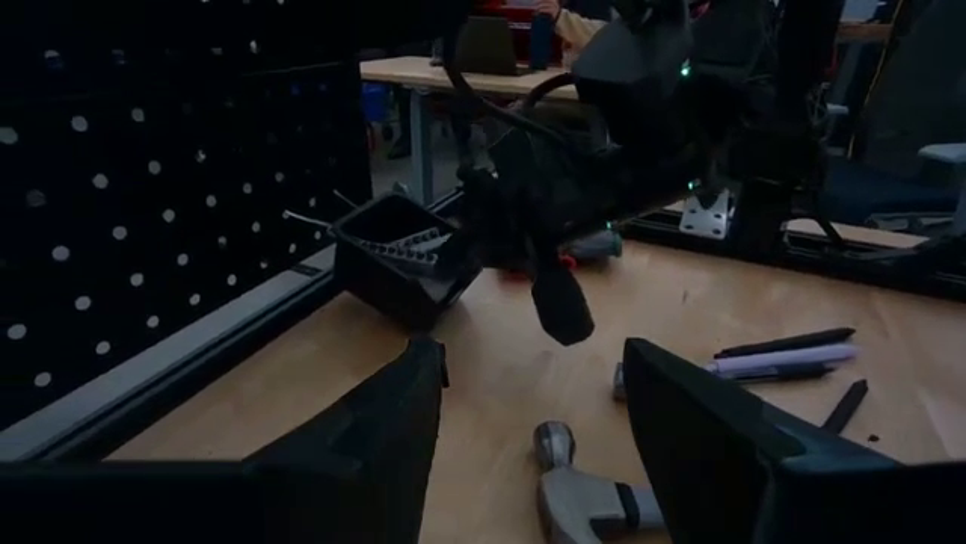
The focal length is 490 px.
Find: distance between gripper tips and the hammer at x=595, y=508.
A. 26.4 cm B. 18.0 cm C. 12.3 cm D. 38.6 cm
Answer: B
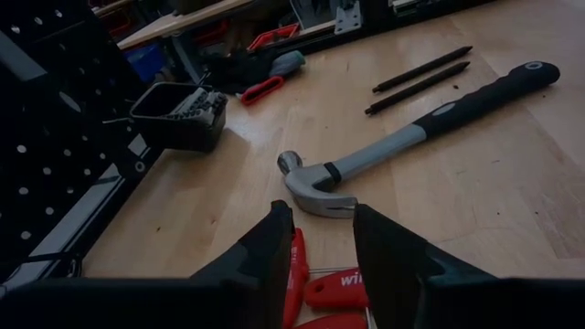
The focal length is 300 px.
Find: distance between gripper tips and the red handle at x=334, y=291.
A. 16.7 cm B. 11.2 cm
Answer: B
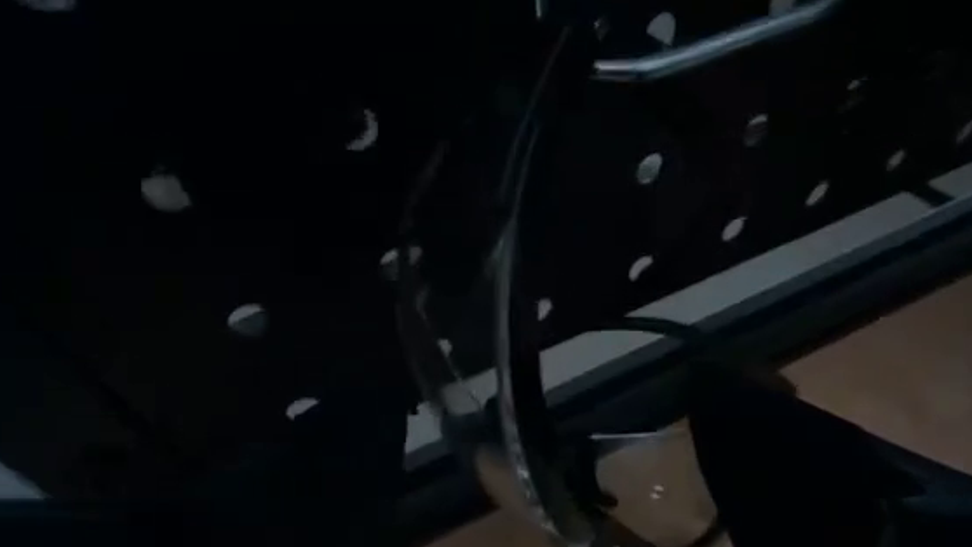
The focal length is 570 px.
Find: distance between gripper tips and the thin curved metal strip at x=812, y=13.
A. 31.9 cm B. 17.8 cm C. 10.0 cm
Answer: C
